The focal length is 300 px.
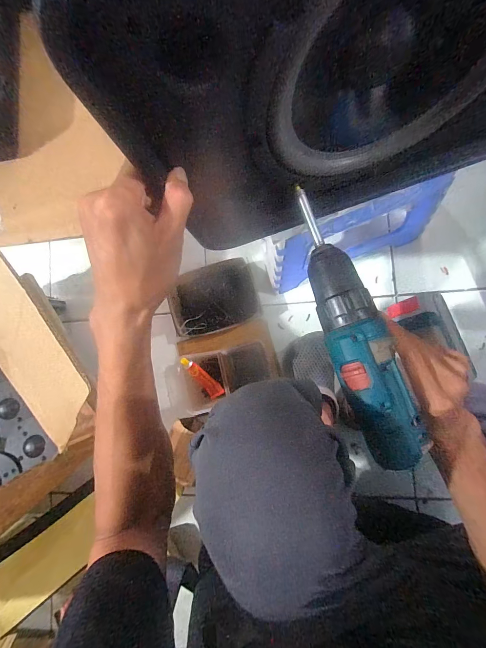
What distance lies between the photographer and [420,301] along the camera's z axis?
1.164 feet

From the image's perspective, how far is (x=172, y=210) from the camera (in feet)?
0.684

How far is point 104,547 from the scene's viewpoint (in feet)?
0.881

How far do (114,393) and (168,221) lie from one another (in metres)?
0.149

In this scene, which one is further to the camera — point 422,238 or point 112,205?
point 422,238

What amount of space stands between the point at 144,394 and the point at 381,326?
0.211 meters

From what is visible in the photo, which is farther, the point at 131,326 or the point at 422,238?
the point at 422,238

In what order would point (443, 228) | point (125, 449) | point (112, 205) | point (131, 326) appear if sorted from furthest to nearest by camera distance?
point (443, 228) > point (125, 449) > point (131, 326) > point (112, 205)

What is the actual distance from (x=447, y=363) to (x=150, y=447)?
0.281m

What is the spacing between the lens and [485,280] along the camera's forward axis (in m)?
0.592

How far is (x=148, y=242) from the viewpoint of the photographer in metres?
0.207

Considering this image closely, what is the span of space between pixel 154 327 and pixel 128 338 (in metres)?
0.449

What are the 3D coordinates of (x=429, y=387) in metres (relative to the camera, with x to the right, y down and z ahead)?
(0.150, 0.051, 0.240)

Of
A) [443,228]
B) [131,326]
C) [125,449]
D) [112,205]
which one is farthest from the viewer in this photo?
[443,228]

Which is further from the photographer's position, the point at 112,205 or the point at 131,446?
the point at 131,446

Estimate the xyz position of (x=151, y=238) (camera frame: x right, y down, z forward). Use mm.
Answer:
(-64, -59, 207)

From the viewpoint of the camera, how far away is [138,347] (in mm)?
244

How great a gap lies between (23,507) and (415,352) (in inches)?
26.15

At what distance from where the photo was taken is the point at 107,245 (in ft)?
0.652

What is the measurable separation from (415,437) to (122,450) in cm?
24.3

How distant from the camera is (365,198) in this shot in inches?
13.38

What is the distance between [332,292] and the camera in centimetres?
25.2

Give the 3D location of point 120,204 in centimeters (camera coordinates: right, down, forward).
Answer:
(-7.8, -7.7, 19.0)
